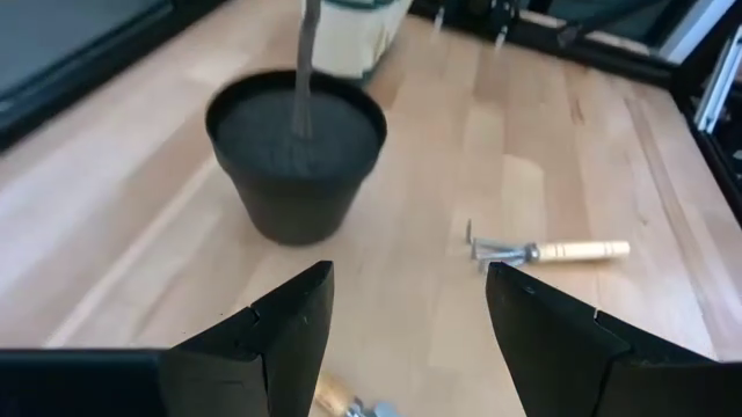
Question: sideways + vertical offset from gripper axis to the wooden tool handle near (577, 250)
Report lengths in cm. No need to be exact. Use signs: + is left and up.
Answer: [-18, -10]

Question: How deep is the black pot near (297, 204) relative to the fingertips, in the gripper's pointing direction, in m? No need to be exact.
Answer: 0.14

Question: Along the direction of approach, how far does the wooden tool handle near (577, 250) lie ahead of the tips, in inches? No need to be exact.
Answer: 9

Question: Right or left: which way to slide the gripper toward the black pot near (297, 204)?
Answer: left

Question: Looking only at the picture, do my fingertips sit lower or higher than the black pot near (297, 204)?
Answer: lower

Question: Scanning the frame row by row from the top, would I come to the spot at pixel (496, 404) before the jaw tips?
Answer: no

